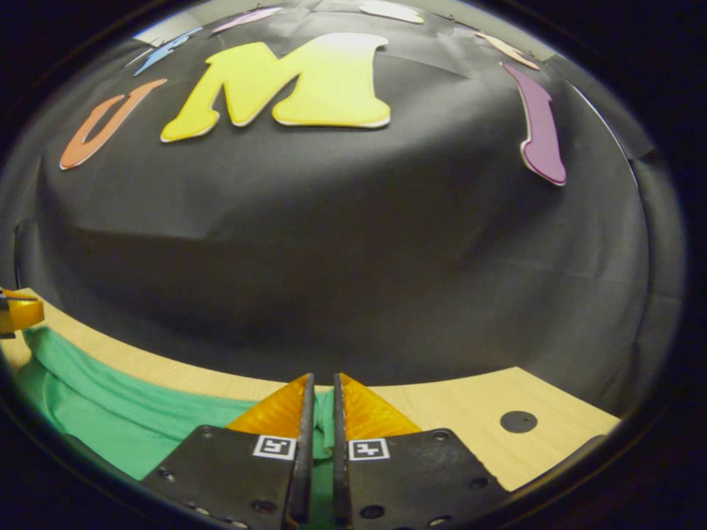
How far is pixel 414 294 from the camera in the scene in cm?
26.6

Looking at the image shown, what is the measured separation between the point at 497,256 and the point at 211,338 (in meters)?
0.391

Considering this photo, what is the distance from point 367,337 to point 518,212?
0.281 metres

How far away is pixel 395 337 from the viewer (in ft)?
0.889

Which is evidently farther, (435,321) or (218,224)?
(435,321)

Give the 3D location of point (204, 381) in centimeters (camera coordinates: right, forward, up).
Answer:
(-17.7, 20.8, -16.1)

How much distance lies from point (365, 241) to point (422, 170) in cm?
11.6

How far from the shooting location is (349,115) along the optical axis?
22.9 cm

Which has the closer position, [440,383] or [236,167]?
[236,167]

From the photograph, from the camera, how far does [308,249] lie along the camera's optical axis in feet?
0.801

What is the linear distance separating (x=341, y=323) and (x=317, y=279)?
0.213ft

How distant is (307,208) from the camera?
0.237 metres

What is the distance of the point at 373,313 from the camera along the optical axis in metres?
0.264

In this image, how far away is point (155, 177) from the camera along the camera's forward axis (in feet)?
0.695

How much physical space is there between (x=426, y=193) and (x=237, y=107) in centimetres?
28.0

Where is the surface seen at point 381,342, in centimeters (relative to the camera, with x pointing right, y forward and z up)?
(3.6, 27.0, -10.6)

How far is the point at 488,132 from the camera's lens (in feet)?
0.772

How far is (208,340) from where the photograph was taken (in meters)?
0.248

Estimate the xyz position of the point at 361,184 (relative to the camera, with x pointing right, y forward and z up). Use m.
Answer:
(0.010, 0.239, 0.098)

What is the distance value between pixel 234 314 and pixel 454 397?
0.305 m

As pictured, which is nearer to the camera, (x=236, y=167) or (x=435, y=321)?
(x=236, y=167)
